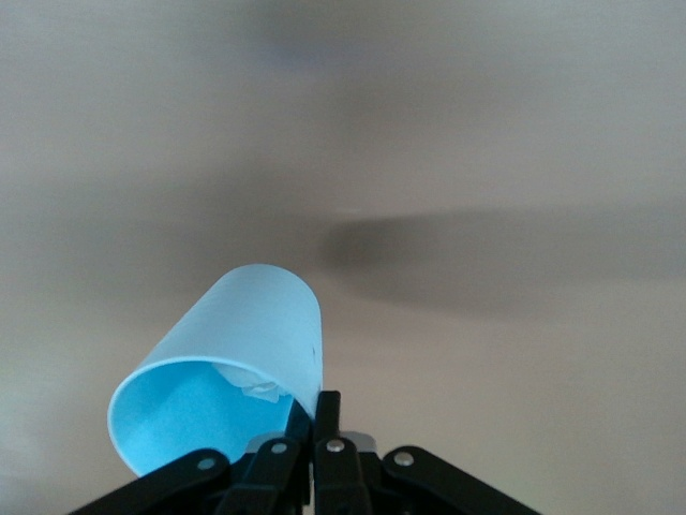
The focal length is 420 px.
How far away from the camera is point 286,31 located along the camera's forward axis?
0.633ft

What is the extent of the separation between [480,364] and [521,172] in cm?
14.1

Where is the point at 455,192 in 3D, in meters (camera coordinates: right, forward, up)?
(0.058, 0.221, 0.036)

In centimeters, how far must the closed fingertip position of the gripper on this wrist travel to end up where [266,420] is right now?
4.8

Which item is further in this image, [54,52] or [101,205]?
[101,205]

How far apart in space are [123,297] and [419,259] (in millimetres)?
232

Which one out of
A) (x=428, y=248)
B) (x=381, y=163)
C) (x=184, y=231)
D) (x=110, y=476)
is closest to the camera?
(x=381, y=163)

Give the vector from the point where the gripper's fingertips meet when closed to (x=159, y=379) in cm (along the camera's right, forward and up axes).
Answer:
(-6.8, 1.0, 0.9)

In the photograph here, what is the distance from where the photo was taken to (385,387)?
0.322m

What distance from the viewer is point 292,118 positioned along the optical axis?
0.708 ft

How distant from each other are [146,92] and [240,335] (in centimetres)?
15.8

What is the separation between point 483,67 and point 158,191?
19.9 cm

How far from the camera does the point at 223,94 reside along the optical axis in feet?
0.708

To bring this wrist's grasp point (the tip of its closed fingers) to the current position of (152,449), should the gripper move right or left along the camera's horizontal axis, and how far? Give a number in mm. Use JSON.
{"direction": "left", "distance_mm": 66}

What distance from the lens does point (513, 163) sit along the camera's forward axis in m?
0.206

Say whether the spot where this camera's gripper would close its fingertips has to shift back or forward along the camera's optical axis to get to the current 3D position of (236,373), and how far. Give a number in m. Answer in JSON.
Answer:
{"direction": "forward", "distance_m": 0.042}

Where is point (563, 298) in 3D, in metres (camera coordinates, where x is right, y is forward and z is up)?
(0.129, 0.245, -0.023)

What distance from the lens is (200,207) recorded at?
25.9 cm

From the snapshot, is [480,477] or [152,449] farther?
[480,477]

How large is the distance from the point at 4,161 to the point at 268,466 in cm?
28.5

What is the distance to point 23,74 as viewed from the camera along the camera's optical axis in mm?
232

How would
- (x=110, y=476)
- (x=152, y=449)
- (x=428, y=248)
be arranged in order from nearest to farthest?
(x=152, y=449) < (x=428, y=248) < (x=110, y=476)

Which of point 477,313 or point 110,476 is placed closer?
point 477,313

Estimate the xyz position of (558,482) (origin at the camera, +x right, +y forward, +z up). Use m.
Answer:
(0.180, 0.347, -0.188)

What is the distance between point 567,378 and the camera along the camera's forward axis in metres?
0.280

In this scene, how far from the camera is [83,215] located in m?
0.282

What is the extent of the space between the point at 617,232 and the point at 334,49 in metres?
0.172
